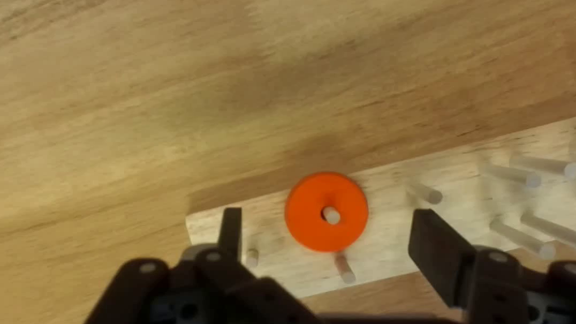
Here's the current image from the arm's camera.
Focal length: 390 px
**Question:** A speaker who always confuses left and right asks for 'the right one' of the peg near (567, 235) and the orange disc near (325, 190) in this picture. Which do they actually want, the orange disc or the peg?
**Answer:** the orange disc

**Question:** To stack the peg on top of the orange disc, which way across the picture must the peg be moved, left or right?
**Answer:** left

